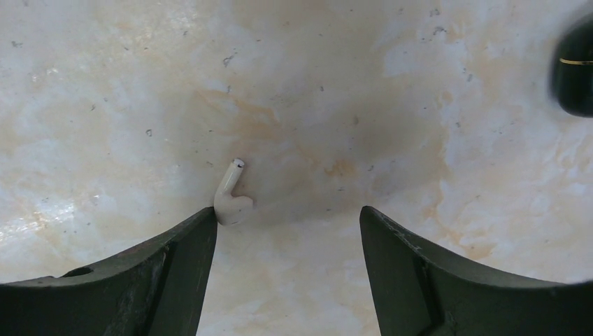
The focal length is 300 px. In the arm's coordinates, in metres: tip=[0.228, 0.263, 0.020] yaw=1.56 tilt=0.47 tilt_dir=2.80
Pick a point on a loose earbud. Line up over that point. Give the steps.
Loose earbud: at (231, 198)
Where the gripper would land: (286, 205)
Offset right in the picture ≈ -0.027 m
Offset up in the picture ≈ 0.006 m
Picture right, in the arm's axes = (cos(yaw), sin(yaw)) = (cos(1.56), sin(1.56)) = (0.011, 1.000)
Picture up, in the arm's axes = (-sin(yaw), cos(yaw)) = (-1.000, 0.011)
Move = offset right * picture right + offset up * picture up = -0.027 * (0.011, 1.000) + 0.006 * (-1.000, 0.011) = (-0.006, -0.027) m
New position = tip + move = (0.228, 0.263) + (-0.006, -0.027) = (0.222, 0.236) m
Distance to move = sqrt((-0.006)^2 + (-0.027)^2) = 0.028 m
Lined up already (within 0.02 m)? 0.028 >= 0.02, so no
